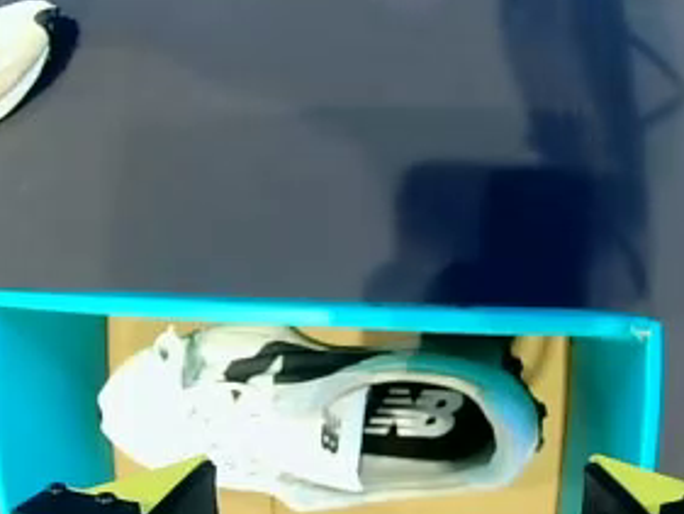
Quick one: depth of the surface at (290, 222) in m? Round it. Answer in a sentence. It's roughly 0.37 meters from the lens.
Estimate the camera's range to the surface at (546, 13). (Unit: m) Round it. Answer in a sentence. It's 0.35 meters away.
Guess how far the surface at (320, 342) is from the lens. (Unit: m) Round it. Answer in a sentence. I'd estimate 0.35 meters.
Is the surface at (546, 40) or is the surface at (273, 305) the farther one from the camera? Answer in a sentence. The surface at (546, 40) lies farther out.
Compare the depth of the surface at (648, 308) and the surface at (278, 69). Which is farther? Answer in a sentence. I'd go with the surface at (278, 69).
